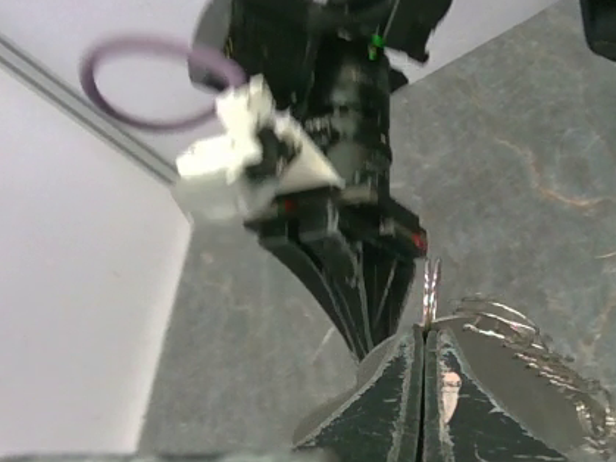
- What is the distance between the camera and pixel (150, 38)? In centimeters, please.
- It's 95.7 centimeters away.
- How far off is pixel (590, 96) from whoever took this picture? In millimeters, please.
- Looks like 649 millimeters.
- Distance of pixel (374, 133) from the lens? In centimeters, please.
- Estimated at 38.3 centimeters.
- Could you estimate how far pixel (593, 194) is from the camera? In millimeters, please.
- Estimated at 576 millimeters.
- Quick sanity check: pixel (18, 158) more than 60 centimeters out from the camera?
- Yes
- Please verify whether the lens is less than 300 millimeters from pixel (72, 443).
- No
